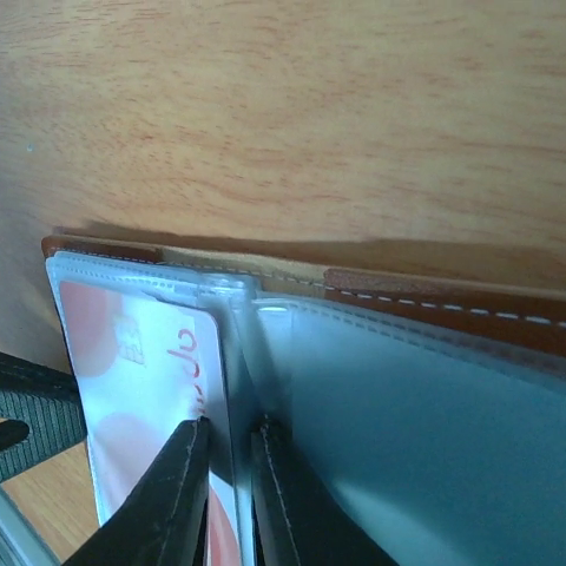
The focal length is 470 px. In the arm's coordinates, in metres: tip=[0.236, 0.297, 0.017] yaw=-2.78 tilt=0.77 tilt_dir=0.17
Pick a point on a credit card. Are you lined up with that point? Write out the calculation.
Credit card: pixel (144, 354)
Where the gripper would land if lowered straight down: (229, 443)
Error right in the image ≈ -0.020 m
Error up in the image ≈ 0.016 m
Image right, in the arm's axes = (cos(yaw), sin(yaw)) = (cos(-2.78), sin(-2.78)) = (-0.935, -0.354)
Image up, in the arm's axes = (-sin(yaw), cos(yaw)) = (0.354, -0.935)
Move = error right · image right + error up · image up = -0.020 · (-0.935, -0.354) + 0.016 · (0.354, -0.935) = (0.024, -0.008) m
Goal = tip + move = (0.236, 0.297) + (0.024, -0.008) = (0.260, 0.289) m
Length of the move = √(0.024² + (-0.008)²) = 0.025 m
Lined up (within 0.02 m)? 0.025 ≥ 0.02, so no
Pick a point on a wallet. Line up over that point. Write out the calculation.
Wallet: pixel (443, 406)
Where the gripper would land if lowered straight down: (229, 443)
Error right in the image ≈ 0.038 m
Error up in the image ≈ 0.025 m
Image right, in the arm's axes = (cos(yaw), sin(yaw)) = (cos(-2.78), sin(-2.78)) = (-0.935, -0.354)
Image up, in the arm's axes = (-sin(yaw), cos(yaw)) = (0.354, -0.935)
Move = error right · image right + error up · image up = 0.038 · (-0.935, -0.354) + 0.025 · (0.354, -0.935) = (-0.027, -0.037) m
Goal = tip + move = (0.236, 0.297) + (-0.027, -0.037) = (0.209, 0.260) m
Length of the move = √((-0.027)² + (-0.037)²) = 0.046 m
Lined up before the move (within 0.02 m)? 0.046 ≥ 0.02, so no
